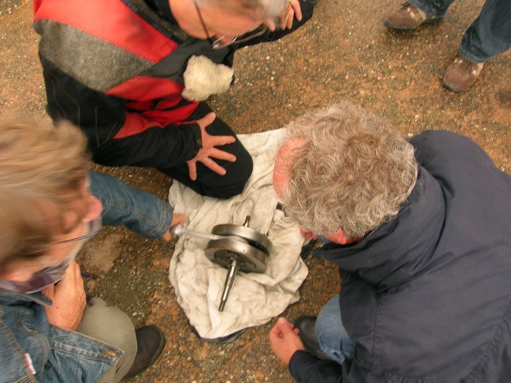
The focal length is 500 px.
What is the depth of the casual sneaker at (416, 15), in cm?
206.4
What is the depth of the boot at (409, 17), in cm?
206.4
